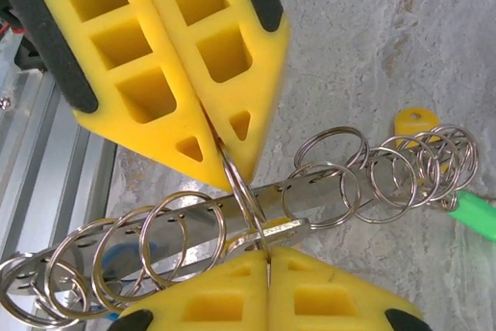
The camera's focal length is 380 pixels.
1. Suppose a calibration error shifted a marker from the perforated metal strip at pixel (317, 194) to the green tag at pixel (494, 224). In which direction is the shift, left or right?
Right.
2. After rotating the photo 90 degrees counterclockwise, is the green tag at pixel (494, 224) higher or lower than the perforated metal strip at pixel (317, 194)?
Higher.
